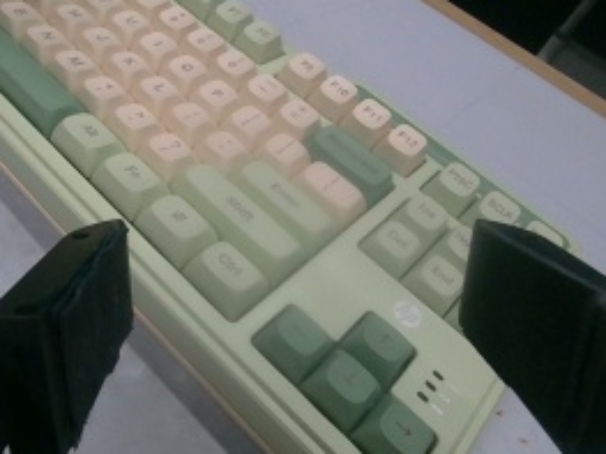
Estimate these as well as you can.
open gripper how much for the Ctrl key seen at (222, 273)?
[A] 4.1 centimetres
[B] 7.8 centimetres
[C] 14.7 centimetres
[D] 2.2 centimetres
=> [D]
